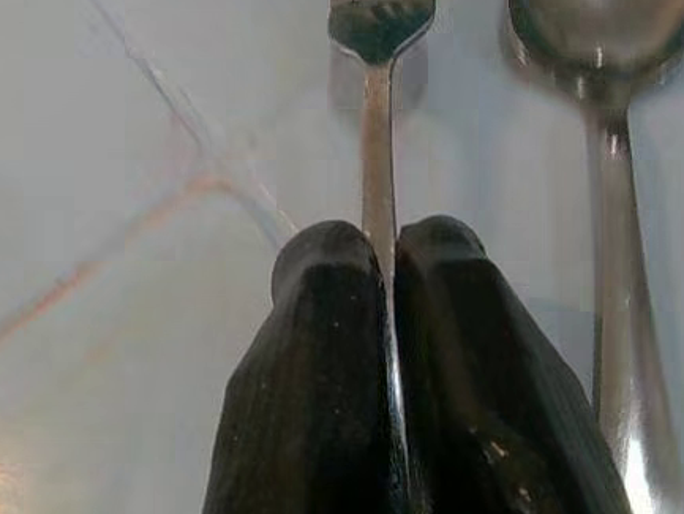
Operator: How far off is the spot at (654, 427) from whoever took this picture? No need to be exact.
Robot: 10 cm
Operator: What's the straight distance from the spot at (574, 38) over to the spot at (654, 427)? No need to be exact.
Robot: 7 cm
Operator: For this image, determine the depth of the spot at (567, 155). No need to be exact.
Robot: 12 cm
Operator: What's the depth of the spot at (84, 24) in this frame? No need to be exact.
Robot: 17 cm
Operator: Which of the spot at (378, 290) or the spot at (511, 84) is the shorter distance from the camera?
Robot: The spot at (378, 290)
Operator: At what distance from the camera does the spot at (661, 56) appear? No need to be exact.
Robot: 12 cm
